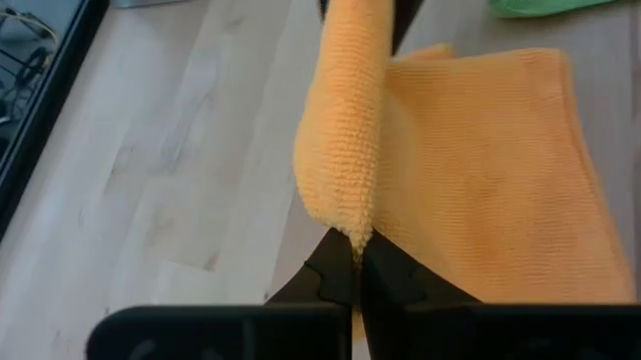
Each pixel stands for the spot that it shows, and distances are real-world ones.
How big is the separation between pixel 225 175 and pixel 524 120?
0.205m

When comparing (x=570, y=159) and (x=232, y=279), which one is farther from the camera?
(x=232, y=279)

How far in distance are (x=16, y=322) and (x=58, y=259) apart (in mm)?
60

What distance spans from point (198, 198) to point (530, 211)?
22.4 centimetres

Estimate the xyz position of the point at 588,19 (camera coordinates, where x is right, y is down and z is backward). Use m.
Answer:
(0.164, -0.099, -0.198)

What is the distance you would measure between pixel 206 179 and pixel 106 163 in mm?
122

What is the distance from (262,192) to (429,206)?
0.393 ft

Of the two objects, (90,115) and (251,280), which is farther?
(90,115)

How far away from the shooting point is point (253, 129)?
26.0 cm

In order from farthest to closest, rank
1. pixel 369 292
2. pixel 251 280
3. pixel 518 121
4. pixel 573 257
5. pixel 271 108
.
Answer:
pixel 271 108 > pixel 251 280 > pixel 518 121 > pixel 573 257 > pixel 369 292

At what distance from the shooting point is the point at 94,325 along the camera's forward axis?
0.823 ft

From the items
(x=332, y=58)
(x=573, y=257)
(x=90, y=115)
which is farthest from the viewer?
(x=90, y=115)

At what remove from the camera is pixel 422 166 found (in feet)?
0.589

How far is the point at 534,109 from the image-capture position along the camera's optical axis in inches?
7.27

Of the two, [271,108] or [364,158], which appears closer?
[364,158]

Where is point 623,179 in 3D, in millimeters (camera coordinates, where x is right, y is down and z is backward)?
(157, 0, -166)

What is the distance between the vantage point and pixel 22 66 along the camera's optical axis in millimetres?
2103

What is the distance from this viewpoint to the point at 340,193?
9.9 cm

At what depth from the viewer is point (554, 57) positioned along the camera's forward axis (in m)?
0.187

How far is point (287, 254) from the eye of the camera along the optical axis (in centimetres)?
21.6

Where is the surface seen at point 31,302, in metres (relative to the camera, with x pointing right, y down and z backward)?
(-0.252, 0.107, -0.282)

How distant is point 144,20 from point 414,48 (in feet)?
0.988

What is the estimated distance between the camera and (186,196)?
0.855 ft
